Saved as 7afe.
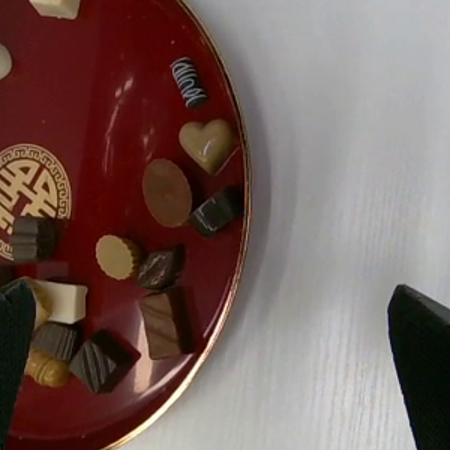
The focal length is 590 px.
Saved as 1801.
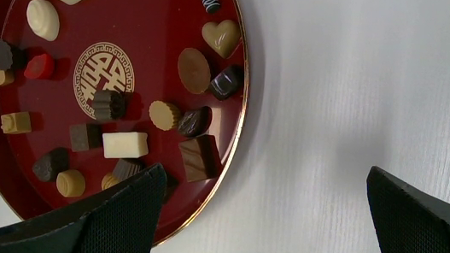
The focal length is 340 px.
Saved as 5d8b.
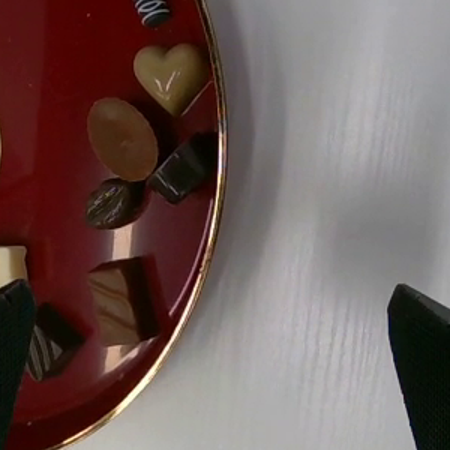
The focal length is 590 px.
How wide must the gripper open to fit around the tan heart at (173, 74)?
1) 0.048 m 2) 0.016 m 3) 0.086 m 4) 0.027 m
4)
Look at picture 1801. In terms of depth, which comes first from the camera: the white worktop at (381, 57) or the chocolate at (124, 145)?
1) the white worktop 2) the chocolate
1)
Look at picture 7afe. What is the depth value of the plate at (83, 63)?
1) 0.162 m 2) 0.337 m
2)
